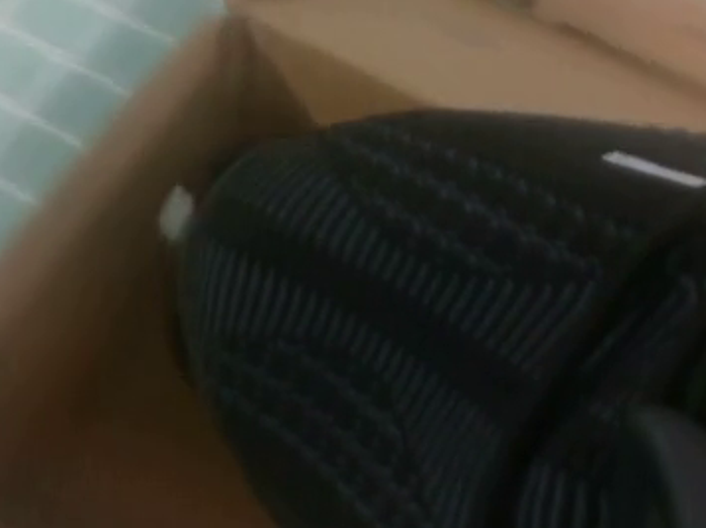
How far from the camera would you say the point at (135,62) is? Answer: roughly 0.61 m
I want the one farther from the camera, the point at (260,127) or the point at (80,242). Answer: the point at (260,127)
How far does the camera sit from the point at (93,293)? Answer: roughly 0.45 m
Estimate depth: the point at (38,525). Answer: roughly 0.46 m
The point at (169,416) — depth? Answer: roughly 0.49 m
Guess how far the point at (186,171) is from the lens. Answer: roughly 0.48 m
